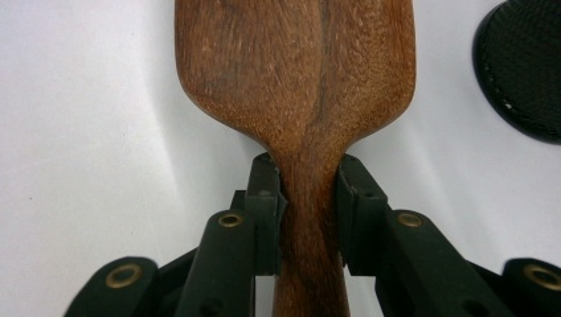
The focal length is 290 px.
| the spot at <422, 177> camera distance (cm) | 13 |
| camera-to-spot at <286, 287> distance (cm) | 7 |
| distance from camera to the spot at <217, 29> (cm) | 7 |
| true distance the spot at <454, 41> to the spot at <286, 287> (cm) | 15 |
| the spot at <511, 143> to the spot at <367, 259> dist (cm) | 12 |
